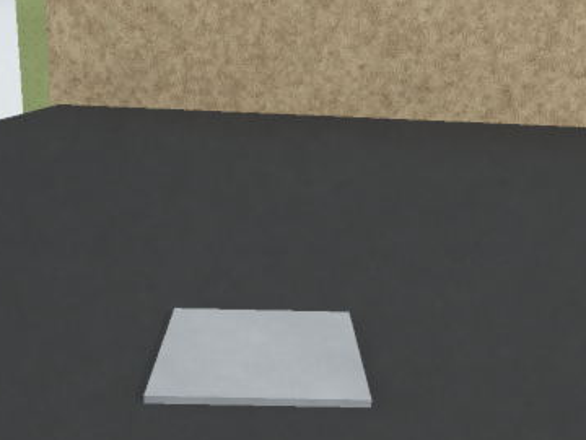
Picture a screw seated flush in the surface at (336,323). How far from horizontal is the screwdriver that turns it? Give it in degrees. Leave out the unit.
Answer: 90
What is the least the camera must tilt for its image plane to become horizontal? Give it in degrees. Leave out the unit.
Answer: 75
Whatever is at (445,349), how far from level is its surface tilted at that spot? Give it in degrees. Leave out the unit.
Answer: 0
